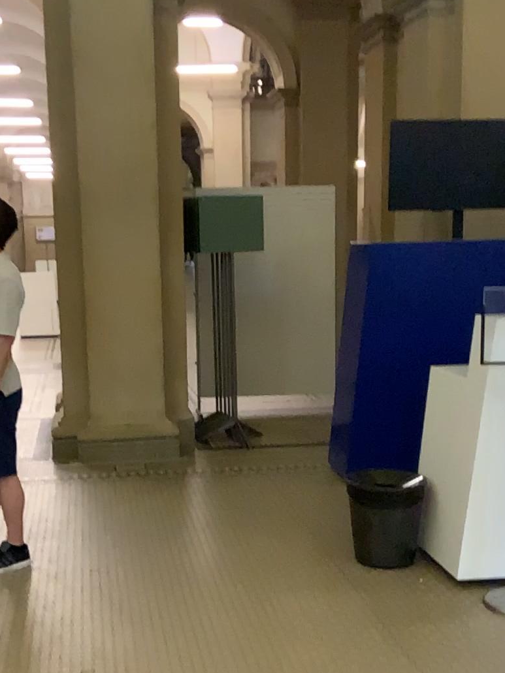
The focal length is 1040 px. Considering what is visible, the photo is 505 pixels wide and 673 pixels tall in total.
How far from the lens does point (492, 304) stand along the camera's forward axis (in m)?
4.23

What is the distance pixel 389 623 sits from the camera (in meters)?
4.03

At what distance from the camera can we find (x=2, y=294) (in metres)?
4.57

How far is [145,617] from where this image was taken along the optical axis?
13.4ft

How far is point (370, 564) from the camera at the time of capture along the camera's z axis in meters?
4.64
